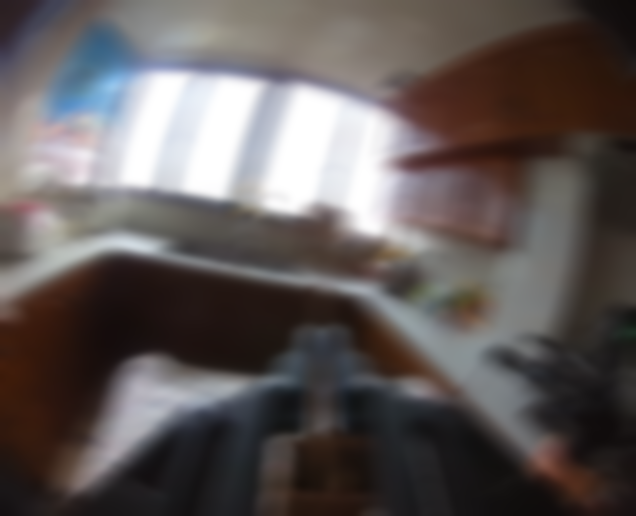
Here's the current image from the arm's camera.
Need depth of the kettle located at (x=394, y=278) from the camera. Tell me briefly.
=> About 1.24 m from the camera.
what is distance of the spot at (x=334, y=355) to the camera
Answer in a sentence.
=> It's roughly 0.09 m from the lens.
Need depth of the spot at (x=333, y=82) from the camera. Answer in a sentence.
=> The spot at (x=333, y=82) sits about 1.44 m away.
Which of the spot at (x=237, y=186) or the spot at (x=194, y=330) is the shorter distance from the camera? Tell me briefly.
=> The spot at (x=194, y=330), it seems.
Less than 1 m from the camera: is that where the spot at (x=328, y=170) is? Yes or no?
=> No
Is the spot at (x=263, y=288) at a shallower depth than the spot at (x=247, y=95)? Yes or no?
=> Yes
